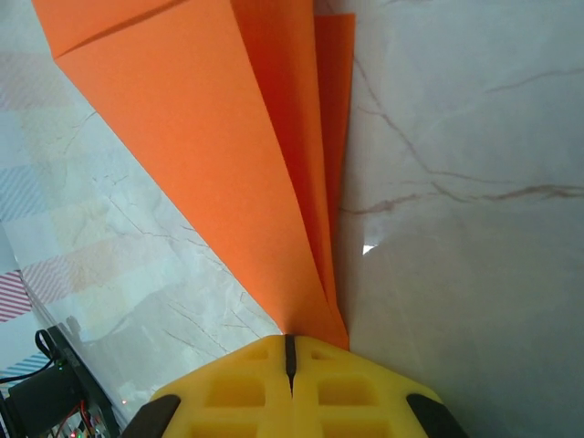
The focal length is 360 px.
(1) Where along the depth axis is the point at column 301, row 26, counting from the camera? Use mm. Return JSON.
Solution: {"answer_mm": 54}
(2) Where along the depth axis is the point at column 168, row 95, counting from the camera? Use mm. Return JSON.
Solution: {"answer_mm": 74}
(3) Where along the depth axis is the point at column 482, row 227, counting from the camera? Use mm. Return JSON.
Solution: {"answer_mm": 51}
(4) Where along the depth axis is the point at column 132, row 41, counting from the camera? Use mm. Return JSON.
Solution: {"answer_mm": 74}
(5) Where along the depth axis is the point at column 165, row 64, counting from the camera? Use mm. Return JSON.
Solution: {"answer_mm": 70}
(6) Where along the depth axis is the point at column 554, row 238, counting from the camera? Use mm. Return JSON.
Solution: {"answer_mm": 46}
